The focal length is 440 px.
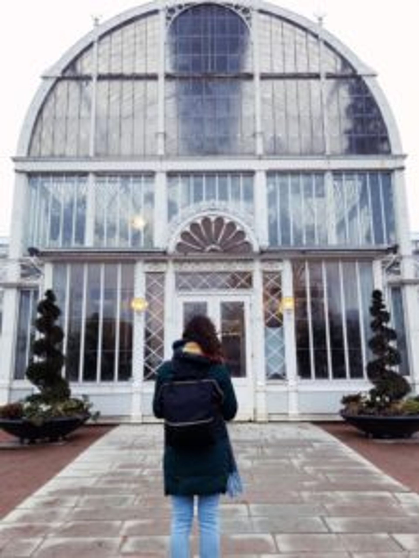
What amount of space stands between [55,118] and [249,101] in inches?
254

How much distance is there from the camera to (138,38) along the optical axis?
15.4 meters

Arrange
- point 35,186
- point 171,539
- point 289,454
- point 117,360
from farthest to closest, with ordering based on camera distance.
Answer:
point 35,186
point 117,360
point 289,454
point 171,539

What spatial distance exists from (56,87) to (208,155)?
5767 mm

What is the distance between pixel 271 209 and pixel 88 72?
25.8ft

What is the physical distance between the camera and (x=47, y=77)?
14914 millimetres

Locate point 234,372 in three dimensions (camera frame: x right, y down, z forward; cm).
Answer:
(68, 253, 1195)

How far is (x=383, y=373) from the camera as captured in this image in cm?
954

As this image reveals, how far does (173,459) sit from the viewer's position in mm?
2711

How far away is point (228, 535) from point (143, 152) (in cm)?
1246

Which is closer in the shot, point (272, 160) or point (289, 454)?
point (289, 454)

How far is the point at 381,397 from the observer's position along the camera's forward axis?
30.2 ft

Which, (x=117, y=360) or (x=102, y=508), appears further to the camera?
(x=117, y=360)

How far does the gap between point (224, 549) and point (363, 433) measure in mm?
7024

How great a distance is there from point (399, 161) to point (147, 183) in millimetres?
7934

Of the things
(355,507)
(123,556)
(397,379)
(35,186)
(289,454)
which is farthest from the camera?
(35,186)

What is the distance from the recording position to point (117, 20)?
50.6ft

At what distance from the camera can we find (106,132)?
14.6 m

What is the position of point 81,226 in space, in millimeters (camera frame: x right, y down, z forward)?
(-3951, -1627, 13727)

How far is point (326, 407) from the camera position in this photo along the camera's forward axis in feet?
38.6

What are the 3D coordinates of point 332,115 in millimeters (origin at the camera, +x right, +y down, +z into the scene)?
(4076, -5419, 14711)

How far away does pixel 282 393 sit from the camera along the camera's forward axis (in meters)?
11.8
